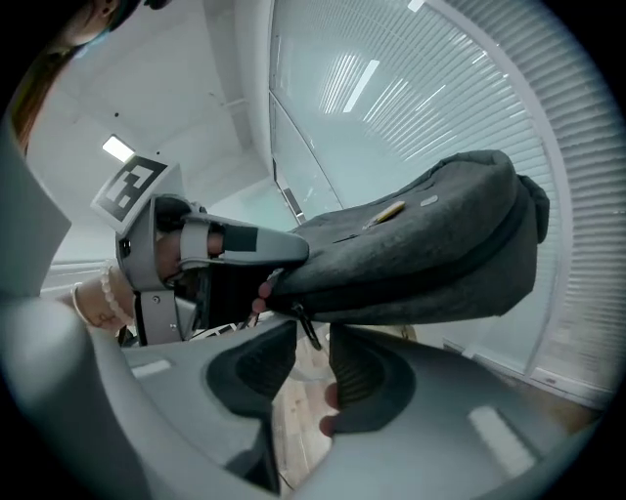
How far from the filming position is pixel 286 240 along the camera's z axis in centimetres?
11.8

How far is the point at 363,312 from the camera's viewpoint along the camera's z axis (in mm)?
93

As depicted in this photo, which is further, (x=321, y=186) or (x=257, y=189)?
(x=257, y=189)

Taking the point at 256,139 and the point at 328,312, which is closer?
the point at 328,312

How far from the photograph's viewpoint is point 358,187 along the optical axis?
2.752 ft

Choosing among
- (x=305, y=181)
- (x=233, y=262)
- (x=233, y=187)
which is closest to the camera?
(x=233, y=262)

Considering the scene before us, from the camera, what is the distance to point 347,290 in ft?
0.307

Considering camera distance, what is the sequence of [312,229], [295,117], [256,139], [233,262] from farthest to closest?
[256,139], [295,117], [312,229], [233,262]

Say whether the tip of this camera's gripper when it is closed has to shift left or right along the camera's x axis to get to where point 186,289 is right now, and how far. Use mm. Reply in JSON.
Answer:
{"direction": "left", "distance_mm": 97}

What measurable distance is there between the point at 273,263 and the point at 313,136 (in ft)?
3.826

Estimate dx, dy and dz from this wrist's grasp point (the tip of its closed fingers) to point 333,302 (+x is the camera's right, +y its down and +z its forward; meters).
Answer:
(0.021, -0.014, -0.006)

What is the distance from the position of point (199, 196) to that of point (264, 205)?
1.551 m

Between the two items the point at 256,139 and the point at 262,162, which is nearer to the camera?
the point at 256,139

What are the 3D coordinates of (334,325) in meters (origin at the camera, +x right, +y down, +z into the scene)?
(0.015, 0.057, 0.100)

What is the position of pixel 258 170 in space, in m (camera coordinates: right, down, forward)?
(-1.202, -1.716, 2.946)

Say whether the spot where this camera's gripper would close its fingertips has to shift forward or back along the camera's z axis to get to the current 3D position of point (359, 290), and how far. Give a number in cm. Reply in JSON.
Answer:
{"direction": "back", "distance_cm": 3.2}

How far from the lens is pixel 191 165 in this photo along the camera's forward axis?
92.90 inches

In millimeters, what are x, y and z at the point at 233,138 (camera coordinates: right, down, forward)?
(-1668, -2298, 2449)

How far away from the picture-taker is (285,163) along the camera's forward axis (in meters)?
1.791

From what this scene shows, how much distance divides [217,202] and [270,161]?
146.9 cm

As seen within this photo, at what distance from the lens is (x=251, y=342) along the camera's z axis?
0.221 feet

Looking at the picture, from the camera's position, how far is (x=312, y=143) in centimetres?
99.2

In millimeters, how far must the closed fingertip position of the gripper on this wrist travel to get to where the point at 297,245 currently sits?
58

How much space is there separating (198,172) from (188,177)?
0.252 meters

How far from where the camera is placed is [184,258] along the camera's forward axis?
83 millimetres

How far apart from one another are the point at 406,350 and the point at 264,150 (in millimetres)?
3047

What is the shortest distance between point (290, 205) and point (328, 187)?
6.527 ft
